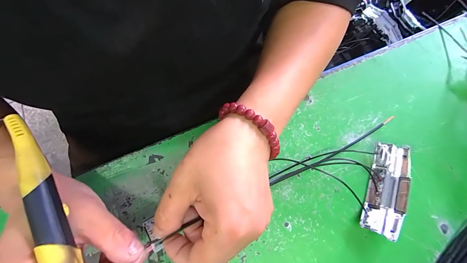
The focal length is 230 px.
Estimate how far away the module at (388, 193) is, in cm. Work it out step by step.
Edges: (408, 146), (387, 239)
Real size ≈ 10.2 cm
Size in the image = √((408 - 387)² + (239 - 146)²) = 95 px
Distance = focal length · real size / size in the image = 230 · 10.2 / 95 = 24.7 cm
